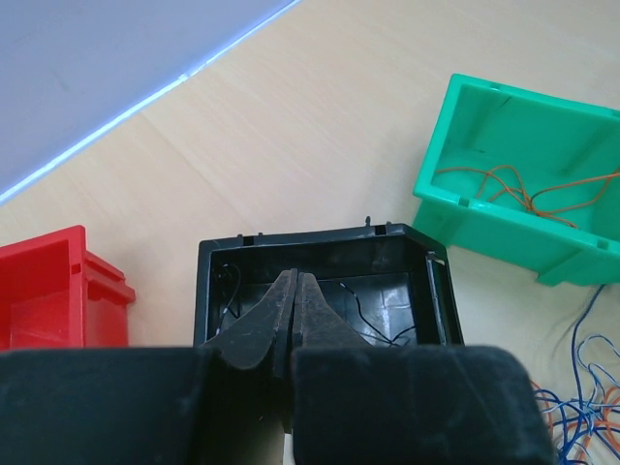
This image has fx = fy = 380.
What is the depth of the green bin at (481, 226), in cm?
29.3
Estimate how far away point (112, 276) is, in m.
0.29
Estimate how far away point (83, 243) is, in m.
0.26
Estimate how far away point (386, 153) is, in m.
0.37
